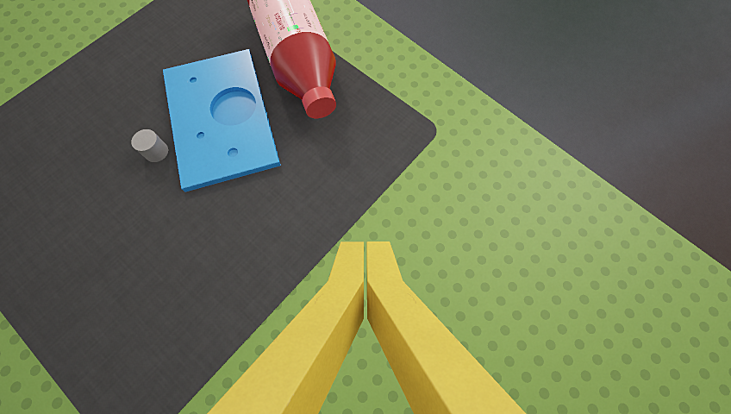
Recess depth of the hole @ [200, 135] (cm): 0.3
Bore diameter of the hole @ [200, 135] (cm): 0.8
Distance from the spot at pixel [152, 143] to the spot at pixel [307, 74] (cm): 16.0
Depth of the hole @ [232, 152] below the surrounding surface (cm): 0.3
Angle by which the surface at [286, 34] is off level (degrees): 15
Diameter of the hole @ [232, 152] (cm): 1.0
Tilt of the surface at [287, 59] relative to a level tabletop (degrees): 43
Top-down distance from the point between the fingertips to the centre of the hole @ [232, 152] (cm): 20.3
